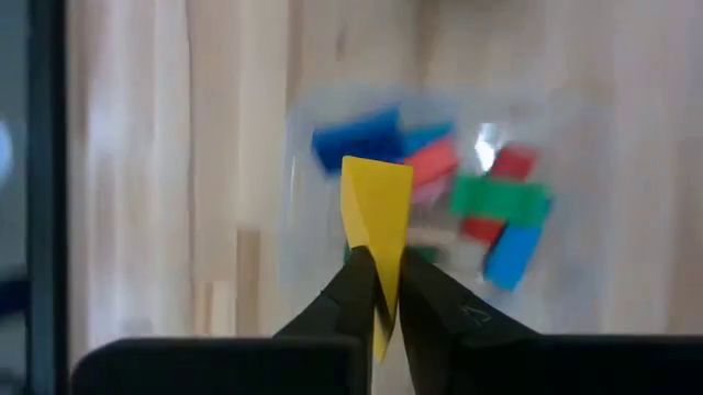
Camera distance of pixel <311, 158>?
31.4 cm.
Need depth of pixel <328, 315> from the camera.
6.5 cm.
how far apart pixel <328, 315> and pixel <672, 194>
31.7 cm.
Length of the straight line joining pixel <311, 158> and pixel <361, 188>?
20.0 cm.
What's nearer the camera in this picture, pixel <504, 31> or pixel <361, 188>?
Pixel <361, 188>.
For this image, is pixel <672, 194> less than 15 cm away from the camera? Reply YES or NO.
NO.
Can you see whether pixel <59, 179> or pixel <626, 289> is farther from the camera?
Pixel <59, 179>.
Estimate, in the real 3D scene, the distance from pixel <59, 179> to pixel <626, 289>.
52.2 cm.
